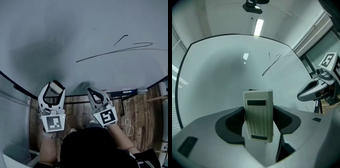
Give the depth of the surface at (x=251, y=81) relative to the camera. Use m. I'd say 0.189 m.
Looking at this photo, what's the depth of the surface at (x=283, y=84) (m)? It's roughly 0.245 m from the lens.
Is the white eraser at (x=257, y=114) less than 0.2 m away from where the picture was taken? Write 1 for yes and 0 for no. 1
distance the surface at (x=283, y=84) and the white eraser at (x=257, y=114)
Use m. approx 0.230 m
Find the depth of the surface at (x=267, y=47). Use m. The surface at (x=267, y=47) sits about 0.348 m away.
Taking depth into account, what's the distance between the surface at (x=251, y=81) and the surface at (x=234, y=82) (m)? About 0.063 m, straight-line.
